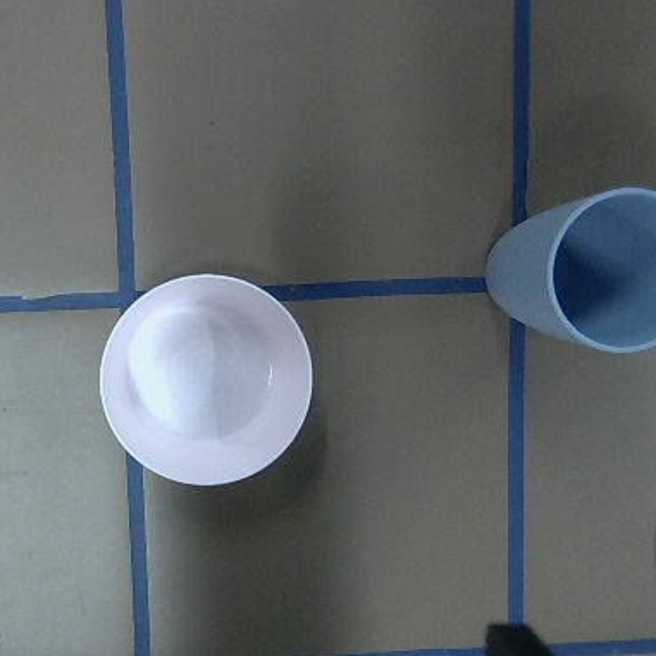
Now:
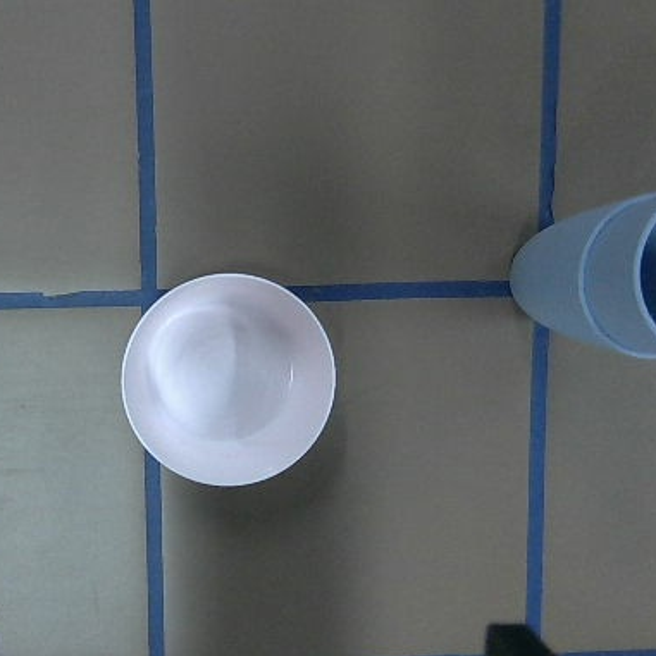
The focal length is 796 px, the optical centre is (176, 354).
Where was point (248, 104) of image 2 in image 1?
[222, 105]
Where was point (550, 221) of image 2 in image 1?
[523, 217]
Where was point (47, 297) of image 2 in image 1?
[26, 300]
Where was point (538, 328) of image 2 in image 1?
[513, 323]
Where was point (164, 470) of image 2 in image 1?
[145, 471]
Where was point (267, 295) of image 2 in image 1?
[243, 295]
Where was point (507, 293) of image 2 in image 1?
[482, 289]
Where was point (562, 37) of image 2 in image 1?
[532, 33]
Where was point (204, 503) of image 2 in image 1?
[186, 503]
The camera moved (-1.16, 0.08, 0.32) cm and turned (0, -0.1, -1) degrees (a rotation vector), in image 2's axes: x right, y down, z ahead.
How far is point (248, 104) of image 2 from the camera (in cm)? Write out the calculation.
In image 1: (222, 105)
Lens distortion: small
With the camera's turn undone = (222, 105) rotated by (0, 0.1, 1) degrees = (228, 106)
Disparity in x = 228 - 248 = -20 px
Pixels from centre = 228 - 176 = 52 px
Depth = (focal length * move right - pixels from centre * move ahead) / disparity = (796 * (-1.16) - 52 * 0.32) / (-20) = (-923.36 - 16.64) / (-20) = -940 / (-20) = 47.0 cm
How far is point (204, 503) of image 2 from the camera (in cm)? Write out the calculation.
In image 1: (186, 503)
Lens distortion: small
With the camera's turn undone = (186, 503) rotated by (0, 0.1, 1) degrees = (185, 503)
Disparity in x = 185 - 204 = -19 px
Pixels from centre = 185 - 176 = 9 px
Depth = (focal length * move right - pixels from centre * move ahead) / disparity = (796 * (-1.16) - 9 * 0.32) / (-19) = (-923.36 - 2.88) / (-19) = -926.24 / (-19) = 48.7 cm
